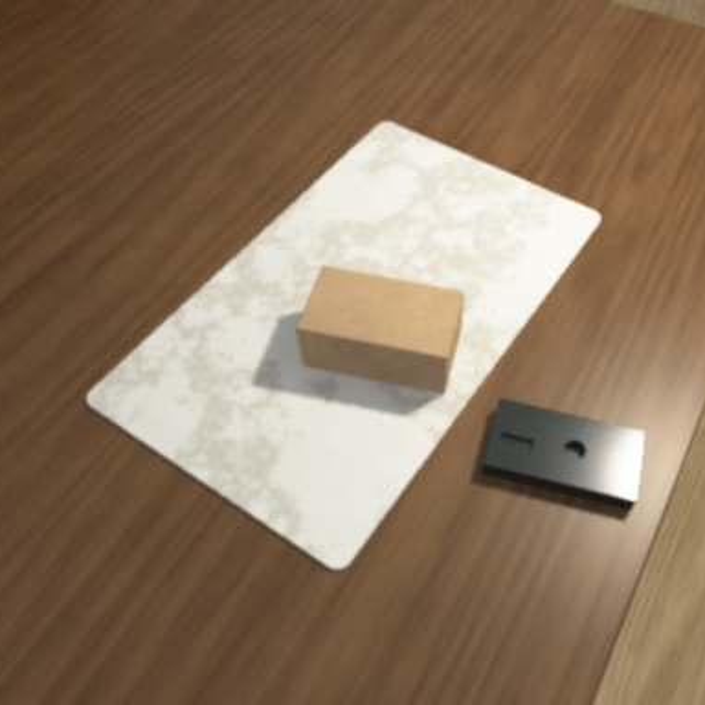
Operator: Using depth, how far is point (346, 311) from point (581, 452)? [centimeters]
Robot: Roughly 18.1 centimetres
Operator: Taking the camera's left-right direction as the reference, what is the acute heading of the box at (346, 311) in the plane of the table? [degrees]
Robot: Roughly 16°
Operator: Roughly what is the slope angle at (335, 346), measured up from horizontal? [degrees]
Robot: Roughly 89°
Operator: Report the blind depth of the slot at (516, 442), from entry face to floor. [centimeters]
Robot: Roughly 0.3 centimetres
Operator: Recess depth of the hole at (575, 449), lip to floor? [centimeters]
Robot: Roughly 0.7 centimetres
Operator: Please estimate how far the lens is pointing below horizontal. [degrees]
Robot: Roughly 54°
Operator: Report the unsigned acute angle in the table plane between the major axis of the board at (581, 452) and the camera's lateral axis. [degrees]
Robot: Roughly 19°
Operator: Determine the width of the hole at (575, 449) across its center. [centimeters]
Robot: Roughly 1.4 centimetres
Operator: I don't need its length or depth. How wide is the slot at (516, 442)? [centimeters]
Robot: Roughly 1.0 centimetres
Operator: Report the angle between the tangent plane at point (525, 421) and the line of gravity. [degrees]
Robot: Roughly 90°
